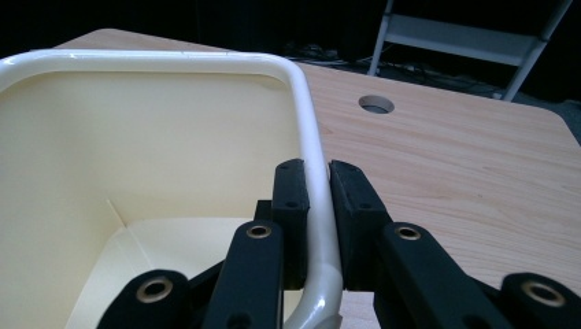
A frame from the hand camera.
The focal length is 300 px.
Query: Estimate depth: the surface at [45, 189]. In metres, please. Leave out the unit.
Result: 0.185
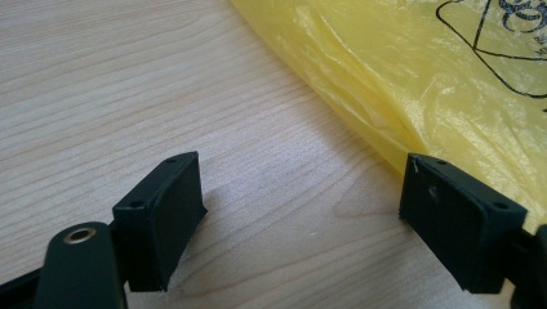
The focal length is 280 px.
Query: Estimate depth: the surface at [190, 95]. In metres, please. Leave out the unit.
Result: 0.129
